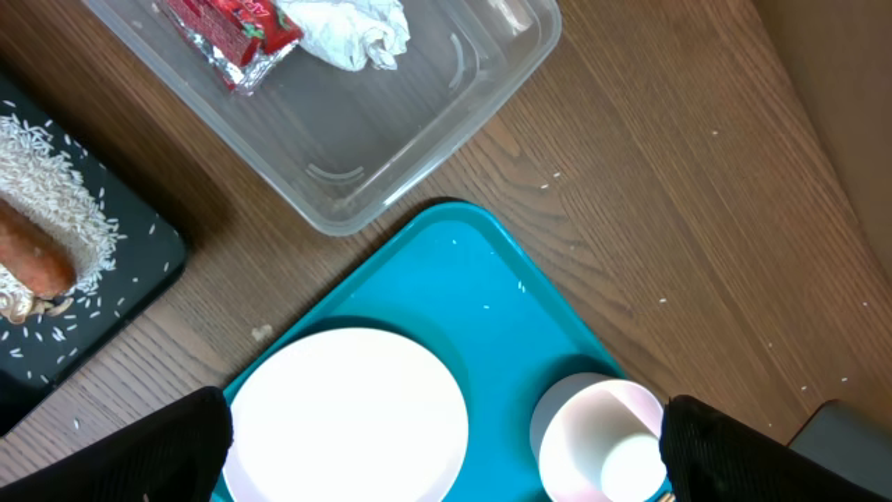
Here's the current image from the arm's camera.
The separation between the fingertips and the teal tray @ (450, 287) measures 27.4 cm.
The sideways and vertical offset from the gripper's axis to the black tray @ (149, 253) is 20.6 cm left and 6.4 cm down.
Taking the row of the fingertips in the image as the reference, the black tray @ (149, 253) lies above it.
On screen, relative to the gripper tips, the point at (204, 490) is lower.
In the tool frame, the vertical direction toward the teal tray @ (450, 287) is down.
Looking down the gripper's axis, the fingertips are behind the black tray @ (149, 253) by 20.8 cm.
